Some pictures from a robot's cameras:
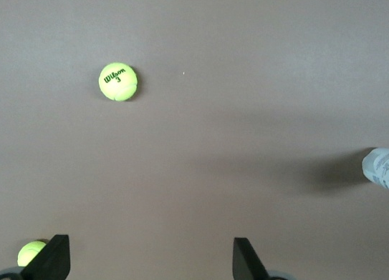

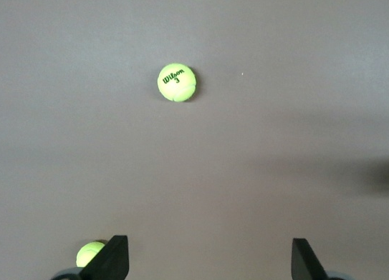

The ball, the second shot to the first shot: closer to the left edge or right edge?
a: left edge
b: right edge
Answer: a
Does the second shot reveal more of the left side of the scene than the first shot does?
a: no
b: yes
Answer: b
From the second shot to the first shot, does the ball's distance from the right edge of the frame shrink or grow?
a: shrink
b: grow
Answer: b
